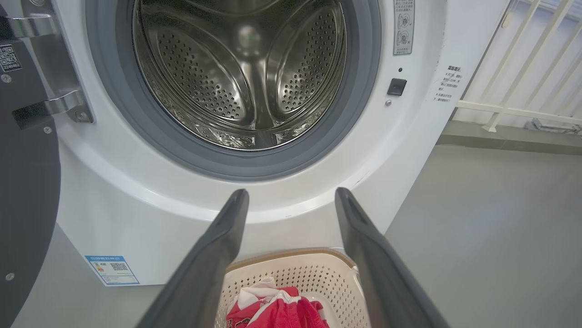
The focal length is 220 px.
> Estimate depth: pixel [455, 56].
Somewhere near 0.26 m.
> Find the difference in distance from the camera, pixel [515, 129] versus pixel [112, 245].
By about 0.87 m.
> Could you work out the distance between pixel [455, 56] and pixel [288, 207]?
Around 0.31 m.
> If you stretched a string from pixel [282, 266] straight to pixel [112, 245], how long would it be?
Approximately 0.29 m.
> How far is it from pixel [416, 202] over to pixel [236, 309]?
0.71 m or so.
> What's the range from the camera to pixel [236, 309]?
Depth: 0.37 m.
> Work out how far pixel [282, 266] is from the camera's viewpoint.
Depth: 0.42 m.
